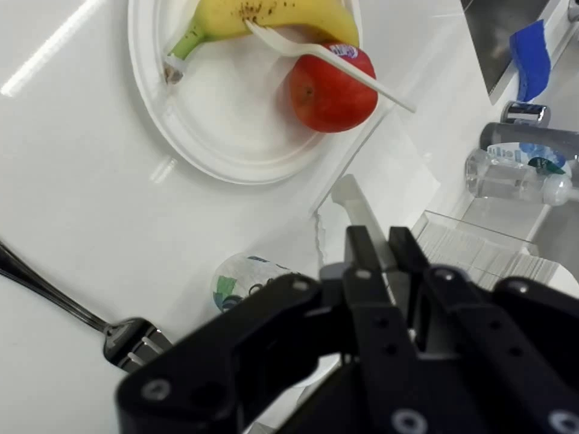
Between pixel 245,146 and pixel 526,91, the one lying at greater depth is pixel 526,91.
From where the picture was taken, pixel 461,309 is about 10 cm away.
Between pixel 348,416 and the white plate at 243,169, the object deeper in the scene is the white plate at 243,169.
